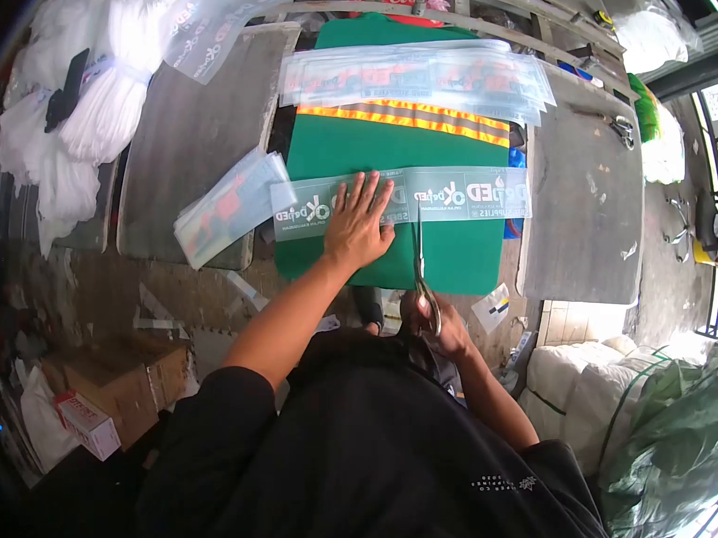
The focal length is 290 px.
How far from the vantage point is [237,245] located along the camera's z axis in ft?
1.638

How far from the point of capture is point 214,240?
19.18 inches

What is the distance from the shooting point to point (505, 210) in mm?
473

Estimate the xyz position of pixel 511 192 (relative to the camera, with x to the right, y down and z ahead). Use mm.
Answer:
(281, -145, 471)

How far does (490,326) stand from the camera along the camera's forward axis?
4.279ft

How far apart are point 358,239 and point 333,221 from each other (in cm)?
5.4

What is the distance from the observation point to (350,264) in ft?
1.458

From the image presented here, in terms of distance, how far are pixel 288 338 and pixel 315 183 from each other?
0.268 meters

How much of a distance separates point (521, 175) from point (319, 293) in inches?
16.78

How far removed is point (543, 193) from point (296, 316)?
19.66 inches

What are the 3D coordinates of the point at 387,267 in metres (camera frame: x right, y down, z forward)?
(0.050, -0.003, 0.510)

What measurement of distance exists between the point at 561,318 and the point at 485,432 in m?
1.526

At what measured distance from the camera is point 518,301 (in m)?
1.294

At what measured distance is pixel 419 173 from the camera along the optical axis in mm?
470

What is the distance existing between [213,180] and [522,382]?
162.1 cm

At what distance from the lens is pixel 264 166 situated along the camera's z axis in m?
0.476

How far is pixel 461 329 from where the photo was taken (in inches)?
15.98

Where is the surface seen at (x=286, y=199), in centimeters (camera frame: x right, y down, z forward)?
(-12.6, -11.8, 47.8)
